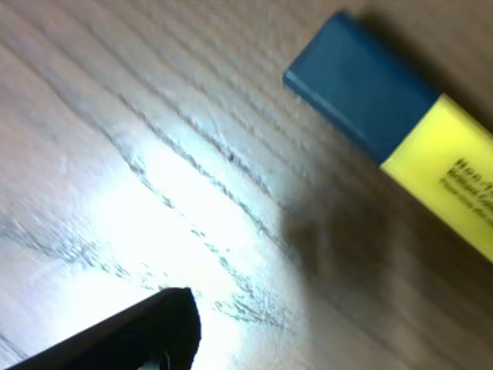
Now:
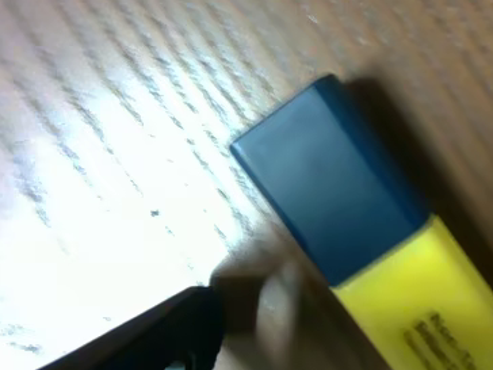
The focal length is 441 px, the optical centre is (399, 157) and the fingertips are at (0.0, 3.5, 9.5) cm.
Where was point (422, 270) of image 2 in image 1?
[444, 130]
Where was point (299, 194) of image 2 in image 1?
[342, 97]
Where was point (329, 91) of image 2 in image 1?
[343, 22]
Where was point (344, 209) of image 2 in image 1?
[377, 99]
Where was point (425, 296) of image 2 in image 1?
[450, 148]
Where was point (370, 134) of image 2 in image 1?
[380, 46]
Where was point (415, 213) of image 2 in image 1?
[429, 91]
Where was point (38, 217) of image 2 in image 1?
[144, 185]
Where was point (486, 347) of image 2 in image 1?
out of view
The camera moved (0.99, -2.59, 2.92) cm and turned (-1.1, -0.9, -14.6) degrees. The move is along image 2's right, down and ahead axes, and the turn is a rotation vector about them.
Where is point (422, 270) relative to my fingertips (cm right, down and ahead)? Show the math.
Same point in image 1: (444, 130)
Lens distortion: small
With the camera's turn undone = (444, 130) rotated by (1.1, 0.9, 14.6) degrees = (457, 135)
Parallax in y = 135 - 270 = -135 px
Pixels from centre = 135 - 157 = -22 px
Depth = (focal length × move down - pixels from centre × move ahead) / parallax = (441 × (-2.59) - (-22) × 2.92) / (-135) = (-1142.19 - (-64.24)) / (-135) = -1077.95 / (-135) = 8.0 cm
Right of the camera = (x - centre x) × depth / focal length = (422 - 399) × 8.0 / 441 = 0.4 cm
Down from the camera = (y - centre y) × depth / focal length = (270 - 157) × 8.0 / 441 = 2.0 cm
Offset = (right, down, depth) - fingertips = (0.4, 2.0, 8.0) - (0.0, 3.5, 9.5) = (0.4, -1.5, -1.5) cm
Between the fingers? no
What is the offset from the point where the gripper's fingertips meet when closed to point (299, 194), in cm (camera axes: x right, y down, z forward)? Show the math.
Same point in image 1: (342, 97)
Lens distortion: small
With the camera's turn undone = (342, 97) rotated by (1.1, 0.9, 14.6) degrees = (367, 77)
Parallax in y = 77 - 194 = -117 px
Pixels from centre = 77 - 157 = -80 px
Depth = (focal length × move down - pixels from centre × move ahead) / parallax = (441 × (-2.59) - (-80) × 2.92) / (-117) = (-1142.19 - (-233.6)) / (-117) = -908.59 / (-117) = 7.8 cm
Right of the camera = (x - centre x) × depth / focal length = (299 - 399) × 7.8 / 441 = -1.8 cm
Down from the camera = (y - centre y) × depth / focal length = (194 - 157) × 7.8 / 441 = 0.7 cm
Offset = (right, down, depth) - fingertips = (-1.8, 0.7, 7.8) - (0.0, 3.5, 9.5) = (-1.8, -2.8, -1.7) cm
Between the fingers? no
